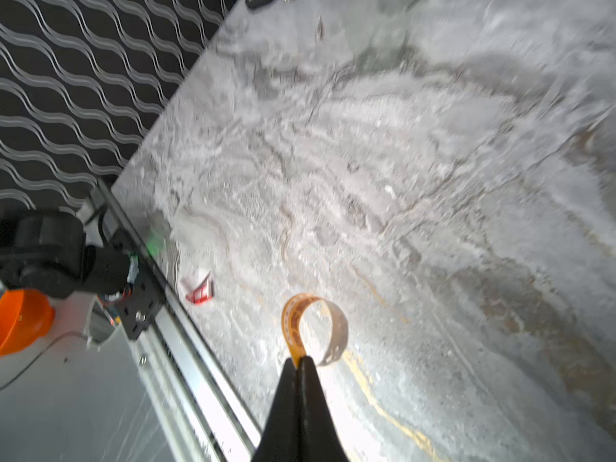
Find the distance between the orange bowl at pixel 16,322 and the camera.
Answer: Close to 15.5 inches.
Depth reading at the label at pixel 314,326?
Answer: It's roughly 9.8 inches from the lens.
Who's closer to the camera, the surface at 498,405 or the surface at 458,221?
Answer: the surface at 498,405
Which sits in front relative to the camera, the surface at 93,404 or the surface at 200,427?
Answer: The closer one is the surface at 200,427.
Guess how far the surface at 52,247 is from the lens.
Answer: 11.0 inches from the camera.
